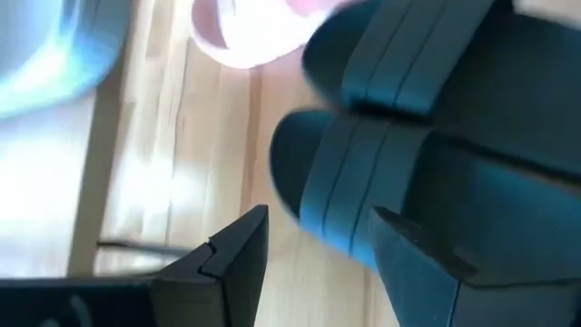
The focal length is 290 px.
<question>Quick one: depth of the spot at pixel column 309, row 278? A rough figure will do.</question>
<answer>Maybe 234 mm.</answer>
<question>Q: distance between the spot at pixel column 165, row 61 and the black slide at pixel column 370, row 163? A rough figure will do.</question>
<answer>approx 307 mm</answer>
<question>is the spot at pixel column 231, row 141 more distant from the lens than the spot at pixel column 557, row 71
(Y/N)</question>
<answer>Y</answer>
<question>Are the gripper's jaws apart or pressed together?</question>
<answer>They are apart.</answer>
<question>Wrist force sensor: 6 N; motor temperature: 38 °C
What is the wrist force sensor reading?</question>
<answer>6 N</answer>
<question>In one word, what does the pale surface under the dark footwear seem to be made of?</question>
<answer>Wood</answer>
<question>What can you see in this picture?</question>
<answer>A pair of dark slide sandals lies on a pale surface in front of two black gripper jaws, with something pink at the top and a bluish-grey object in the upper left corner.</answer>
